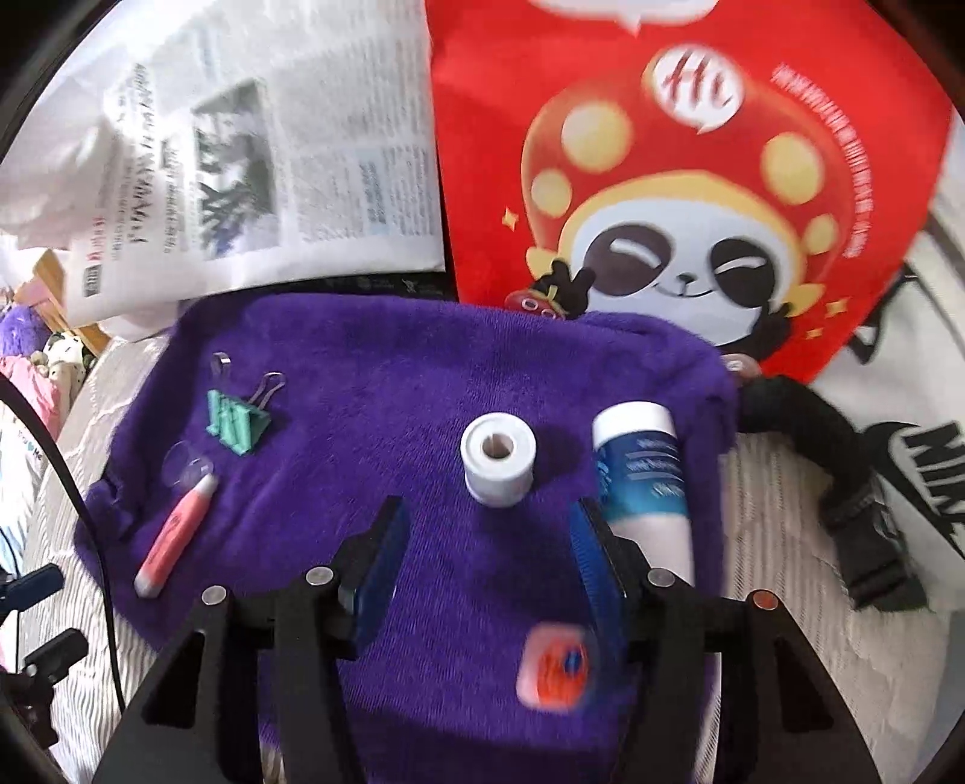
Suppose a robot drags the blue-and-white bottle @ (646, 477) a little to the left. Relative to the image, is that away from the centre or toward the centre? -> Toward the centre.
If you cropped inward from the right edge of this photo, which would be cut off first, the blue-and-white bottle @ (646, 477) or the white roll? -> The blue-and-white bottle.
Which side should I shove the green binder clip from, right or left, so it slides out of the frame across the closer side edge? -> Right.
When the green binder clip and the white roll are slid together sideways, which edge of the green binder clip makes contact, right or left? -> Right.
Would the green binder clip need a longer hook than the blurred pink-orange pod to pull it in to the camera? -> Yes.
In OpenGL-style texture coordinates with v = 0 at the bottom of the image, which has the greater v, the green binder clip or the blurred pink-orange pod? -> The green binder clip.
